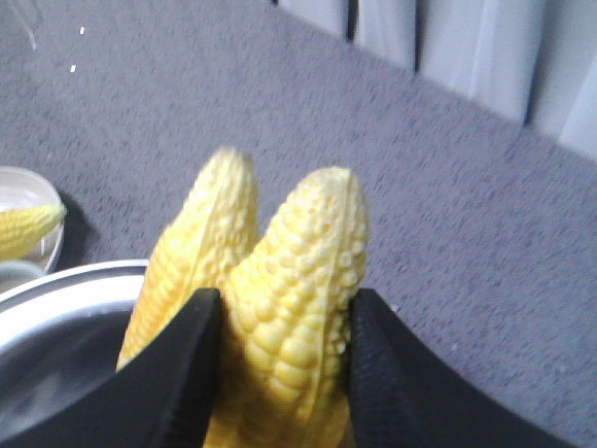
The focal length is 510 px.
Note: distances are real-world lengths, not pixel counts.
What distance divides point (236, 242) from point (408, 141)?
0.989 feet

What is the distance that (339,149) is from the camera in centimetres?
43.9

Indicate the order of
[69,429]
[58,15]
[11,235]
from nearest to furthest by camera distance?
[69,429] < [11,235] < [58,15]

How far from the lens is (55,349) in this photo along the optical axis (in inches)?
9.38

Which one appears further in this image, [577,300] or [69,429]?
[577,300]

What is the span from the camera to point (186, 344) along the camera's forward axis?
89 mm

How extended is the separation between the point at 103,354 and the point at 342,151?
26.2 centimetres

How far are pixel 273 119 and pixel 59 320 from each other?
29.4cm

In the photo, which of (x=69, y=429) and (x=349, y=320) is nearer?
(x=69, y=429)

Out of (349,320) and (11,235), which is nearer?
(349,320)

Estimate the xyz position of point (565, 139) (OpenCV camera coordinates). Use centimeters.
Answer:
(20.9, -6.6, 40.3)

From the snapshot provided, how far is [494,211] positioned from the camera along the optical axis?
1.239 feet

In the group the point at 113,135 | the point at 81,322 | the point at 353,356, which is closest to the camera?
the point at 353,356

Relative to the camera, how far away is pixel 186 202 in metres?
0.17

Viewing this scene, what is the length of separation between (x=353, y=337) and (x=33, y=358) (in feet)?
0.63

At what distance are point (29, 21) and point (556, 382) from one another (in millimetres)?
730

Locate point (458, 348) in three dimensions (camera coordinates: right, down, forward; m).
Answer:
(0.099, 0.077, 0.322)

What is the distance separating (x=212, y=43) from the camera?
1.869ft

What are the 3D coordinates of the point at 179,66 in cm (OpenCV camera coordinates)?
(-13.2, -17.5, 55.3)

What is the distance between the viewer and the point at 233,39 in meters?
0.57

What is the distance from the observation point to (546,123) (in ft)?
1.36

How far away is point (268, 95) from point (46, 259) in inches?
9.84

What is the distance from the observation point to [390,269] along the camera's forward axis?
1.187 ft
